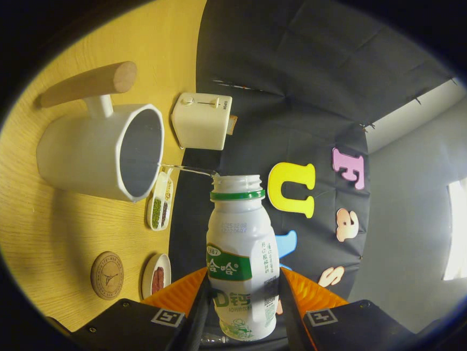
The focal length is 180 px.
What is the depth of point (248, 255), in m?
0.102
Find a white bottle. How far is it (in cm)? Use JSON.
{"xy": [241, 242], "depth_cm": 10.2}
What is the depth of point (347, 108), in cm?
101.1
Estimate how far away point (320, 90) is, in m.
0.887
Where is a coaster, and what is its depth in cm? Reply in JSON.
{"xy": [108, 267], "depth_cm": 18.1}
